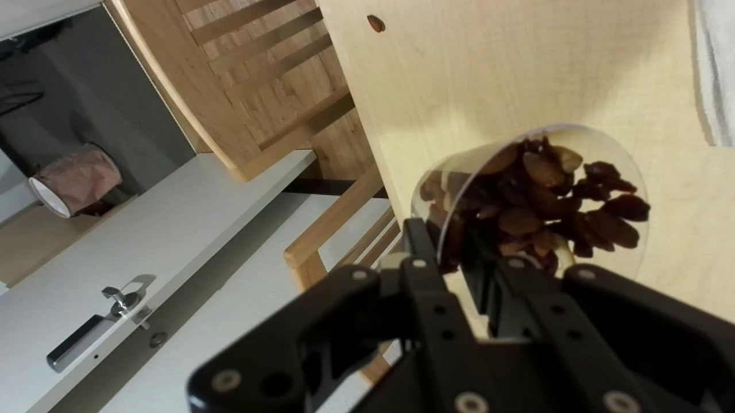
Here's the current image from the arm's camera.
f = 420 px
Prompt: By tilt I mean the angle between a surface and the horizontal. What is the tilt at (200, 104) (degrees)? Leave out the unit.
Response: 81

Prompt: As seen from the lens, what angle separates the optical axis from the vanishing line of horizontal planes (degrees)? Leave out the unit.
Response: 36

